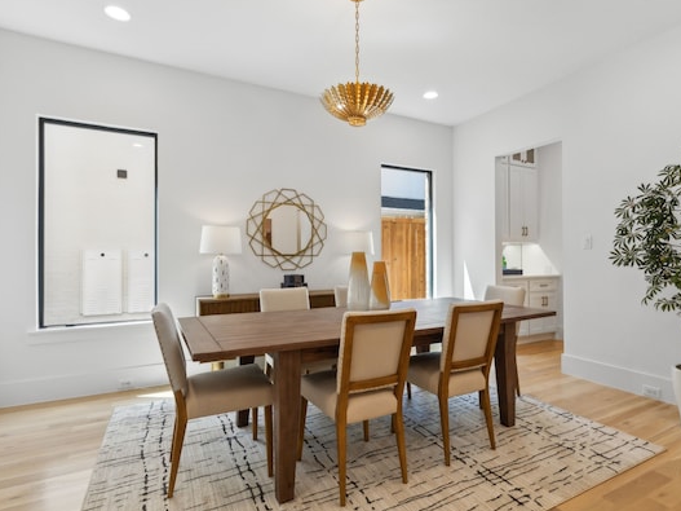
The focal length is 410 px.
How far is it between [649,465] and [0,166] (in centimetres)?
482

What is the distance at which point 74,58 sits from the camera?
353cm

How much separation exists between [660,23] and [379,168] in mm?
2845

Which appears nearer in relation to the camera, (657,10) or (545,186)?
(657,10)

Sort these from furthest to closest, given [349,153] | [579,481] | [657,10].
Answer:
[349,153] > [657,10] > [579,481]

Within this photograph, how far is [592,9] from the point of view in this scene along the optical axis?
110 inches

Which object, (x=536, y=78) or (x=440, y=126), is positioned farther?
(x=440, y=126)

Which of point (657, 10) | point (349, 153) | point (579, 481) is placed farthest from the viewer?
point (349, 153)

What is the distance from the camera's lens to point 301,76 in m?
3.99

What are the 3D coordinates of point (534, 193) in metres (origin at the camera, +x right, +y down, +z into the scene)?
(2.68, -0.85, 5.47)

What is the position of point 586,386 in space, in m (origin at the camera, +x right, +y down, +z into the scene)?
(2.17, 1.15, 3.47)

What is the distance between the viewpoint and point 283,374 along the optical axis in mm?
1939

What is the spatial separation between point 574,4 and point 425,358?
263 centimetres

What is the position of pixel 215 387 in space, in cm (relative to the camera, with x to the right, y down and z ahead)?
(-65, 69, 217)

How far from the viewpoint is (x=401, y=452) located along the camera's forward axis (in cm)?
202

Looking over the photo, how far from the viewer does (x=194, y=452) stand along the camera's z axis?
8.12ft

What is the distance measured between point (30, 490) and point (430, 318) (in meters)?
2.30

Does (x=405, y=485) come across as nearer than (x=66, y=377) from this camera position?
Yes

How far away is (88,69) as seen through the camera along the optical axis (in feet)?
11.7

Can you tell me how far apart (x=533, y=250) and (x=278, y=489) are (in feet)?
16.8

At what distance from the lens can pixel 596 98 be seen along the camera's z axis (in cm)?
357

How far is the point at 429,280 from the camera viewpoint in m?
5.34

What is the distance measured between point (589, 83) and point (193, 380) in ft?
13.3
